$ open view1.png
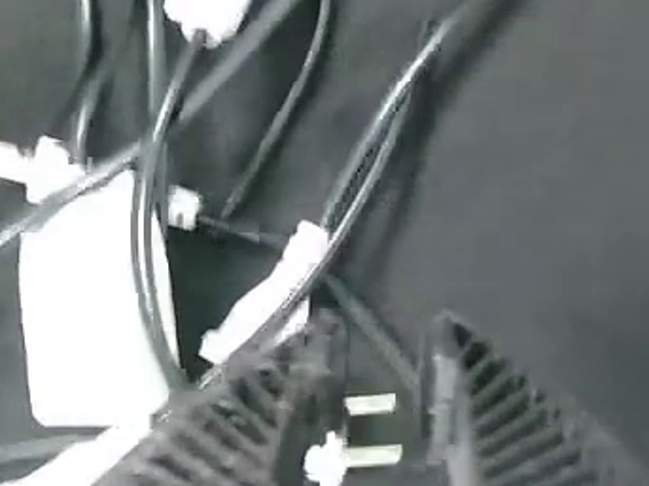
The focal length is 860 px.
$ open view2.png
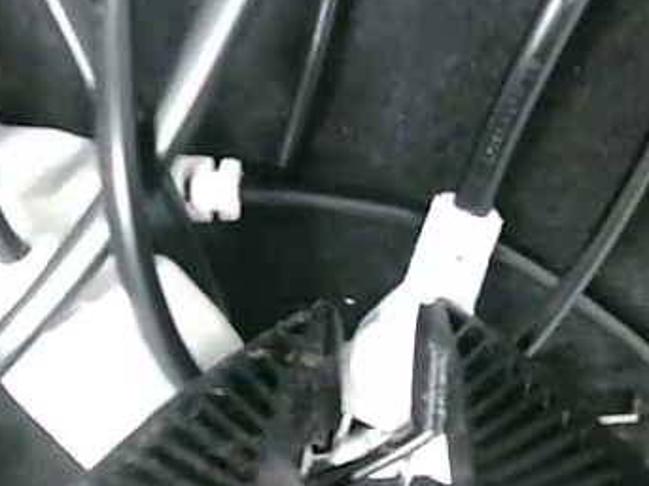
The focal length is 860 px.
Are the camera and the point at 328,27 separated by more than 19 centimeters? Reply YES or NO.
NO.
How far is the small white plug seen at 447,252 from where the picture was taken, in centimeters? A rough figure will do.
Roughly 12 centimeters from the viewpoint.
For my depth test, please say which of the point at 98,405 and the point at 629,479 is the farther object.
the point at 98,405
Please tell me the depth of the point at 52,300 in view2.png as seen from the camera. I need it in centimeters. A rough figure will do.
Depth: 11 centimeters.
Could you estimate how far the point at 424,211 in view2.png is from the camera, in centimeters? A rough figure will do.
The camera is 13 centimeters from the point at 424,211 in view2.png.
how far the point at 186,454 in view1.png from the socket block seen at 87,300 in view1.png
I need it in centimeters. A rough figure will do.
10 centimeters
